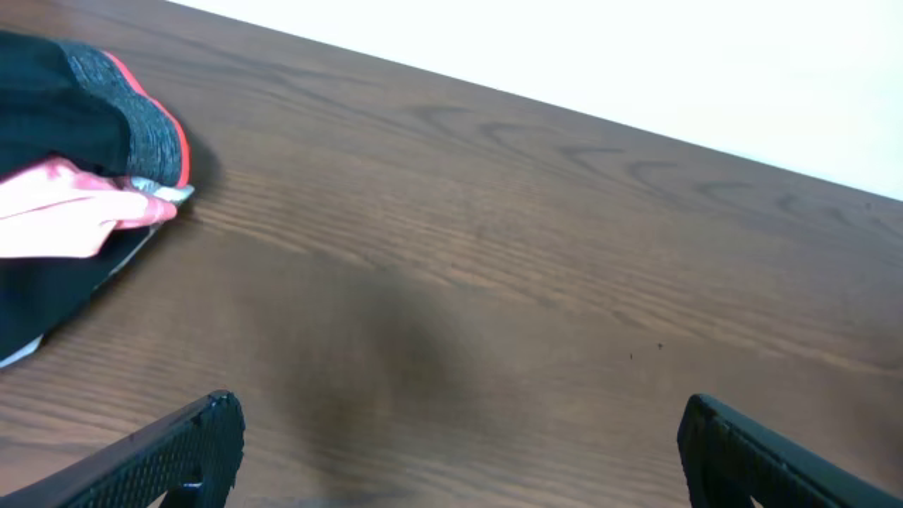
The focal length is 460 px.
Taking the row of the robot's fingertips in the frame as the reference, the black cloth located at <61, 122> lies above it.
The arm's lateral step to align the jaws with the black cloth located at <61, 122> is 25.3cm to the left.
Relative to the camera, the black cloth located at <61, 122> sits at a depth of 29.1cm.
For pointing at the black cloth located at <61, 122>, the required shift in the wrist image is up.
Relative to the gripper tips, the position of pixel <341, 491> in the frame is lower.
